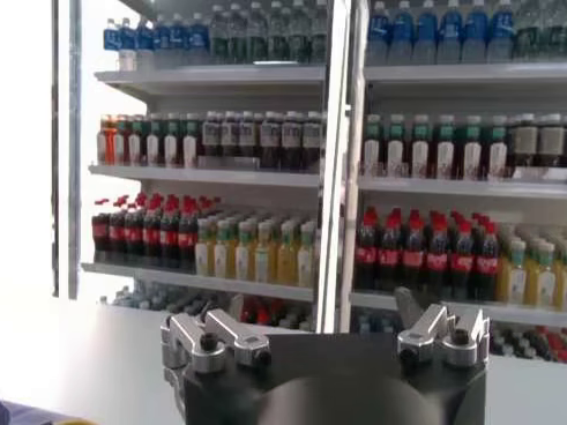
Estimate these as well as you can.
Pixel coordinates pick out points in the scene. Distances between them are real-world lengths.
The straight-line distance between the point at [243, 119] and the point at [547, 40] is 0.95 meters.
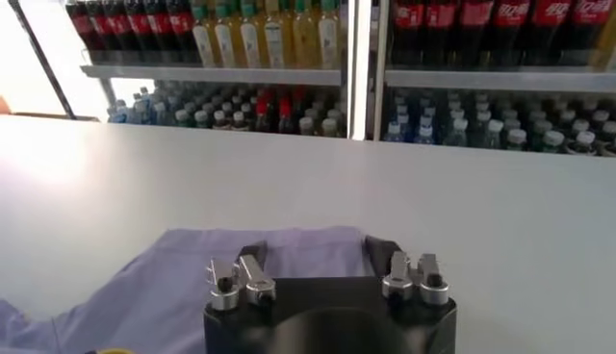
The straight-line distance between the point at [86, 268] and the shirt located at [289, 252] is 0.15 meters.
